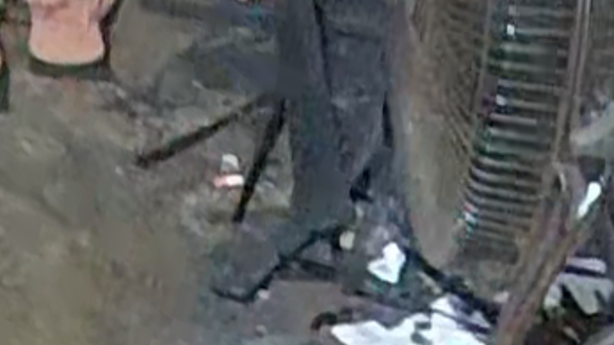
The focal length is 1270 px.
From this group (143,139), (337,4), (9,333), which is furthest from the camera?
(337,4)

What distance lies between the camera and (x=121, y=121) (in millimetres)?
1161

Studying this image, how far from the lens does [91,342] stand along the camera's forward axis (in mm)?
875

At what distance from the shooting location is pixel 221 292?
0.94 metres

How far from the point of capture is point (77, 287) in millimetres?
917

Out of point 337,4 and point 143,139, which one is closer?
point 143,139

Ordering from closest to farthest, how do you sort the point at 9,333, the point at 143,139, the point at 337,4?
the point at 9,333 → the point at 143,139 → the point at 337,4

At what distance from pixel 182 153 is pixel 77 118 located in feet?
0.39

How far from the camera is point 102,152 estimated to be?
1.10 metres

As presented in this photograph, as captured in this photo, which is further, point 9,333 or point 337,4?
point 337,4

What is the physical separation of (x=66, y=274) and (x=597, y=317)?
39.6cm

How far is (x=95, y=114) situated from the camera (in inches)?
45.90

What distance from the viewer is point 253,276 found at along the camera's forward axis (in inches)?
37.76

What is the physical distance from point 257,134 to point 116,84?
0.649ft

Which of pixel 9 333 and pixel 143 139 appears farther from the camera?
pixel 143 139

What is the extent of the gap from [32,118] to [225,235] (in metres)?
0.27

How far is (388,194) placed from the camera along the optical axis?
104.8cm

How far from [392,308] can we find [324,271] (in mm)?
63

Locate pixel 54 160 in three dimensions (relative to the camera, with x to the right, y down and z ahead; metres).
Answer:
(-0.218, -0.010, 1.090)

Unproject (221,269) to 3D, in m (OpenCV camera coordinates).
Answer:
(-0.065, 0.074, 0.960)

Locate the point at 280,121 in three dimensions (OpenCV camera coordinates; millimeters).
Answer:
(-25, -47, 1177)

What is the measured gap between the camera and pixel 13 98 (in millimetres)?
1198

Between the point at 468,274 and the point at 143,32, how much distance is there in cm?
51.3
